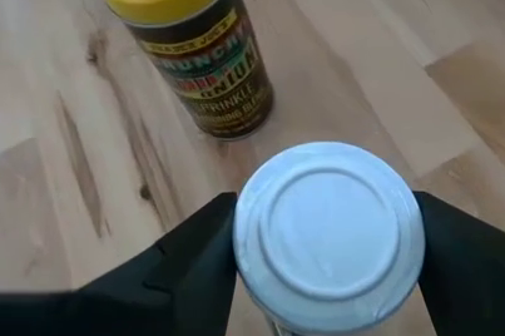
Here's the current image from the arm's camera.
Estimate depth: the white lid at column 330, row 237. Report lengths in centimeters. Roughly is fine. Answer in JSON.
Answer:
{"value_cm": 9}
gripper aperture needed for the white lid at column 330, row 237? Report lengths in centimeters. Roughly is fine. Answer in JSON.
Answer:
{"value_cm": 4}
